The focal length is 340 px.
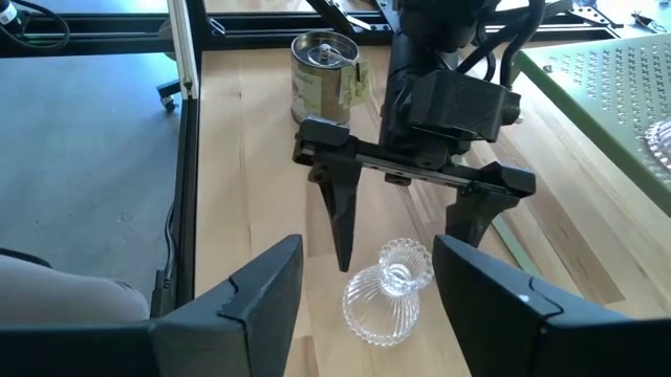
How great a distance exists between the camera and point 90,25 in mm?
492

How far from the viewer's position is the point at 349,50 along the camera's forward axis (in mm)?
385

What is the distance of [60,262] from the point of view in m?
1.109

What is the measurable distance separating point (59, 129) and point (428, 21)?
175.8 cm

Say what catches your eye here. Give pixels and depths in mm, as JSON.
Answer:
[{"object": "dull brass cylinder", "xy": [324, 78], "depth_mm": 368}]

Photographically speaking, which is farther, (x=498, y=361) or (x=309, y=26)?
(x=309, y=26)

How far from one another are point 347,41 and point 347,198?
23.7 cm

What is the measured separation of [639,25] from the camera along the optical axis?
2.190 ft

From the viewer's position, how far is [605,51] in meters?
0.317

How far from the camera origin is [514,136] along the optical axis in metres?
0.463

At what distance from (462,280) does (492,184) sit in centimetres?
19.2

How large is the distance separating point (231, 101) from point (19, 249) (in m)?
1.184

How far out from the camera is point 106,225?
1.207 m

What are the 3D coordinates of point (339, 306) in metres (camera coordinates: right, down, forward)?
(-0.003, 0.105, 0.303)

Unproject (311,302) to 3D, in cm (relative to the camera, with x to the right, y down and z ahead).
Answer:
(-2.7, 10.1, 30.3)

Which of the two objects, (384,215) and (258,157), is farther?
(258,157)

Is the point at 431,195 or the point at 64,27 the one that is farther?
the point at 64,27

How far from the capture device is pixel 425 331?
0.298 m
